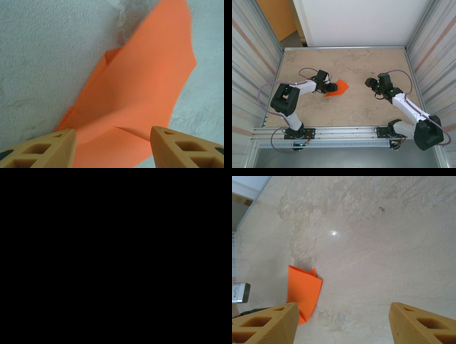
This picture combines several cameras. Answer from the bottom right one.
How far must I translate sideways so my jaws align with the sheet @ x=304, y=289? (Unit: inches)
3.5 inches left.

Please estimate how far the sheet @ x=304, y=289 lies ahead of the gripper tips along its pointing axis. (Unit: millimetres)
About 171 millimetres.

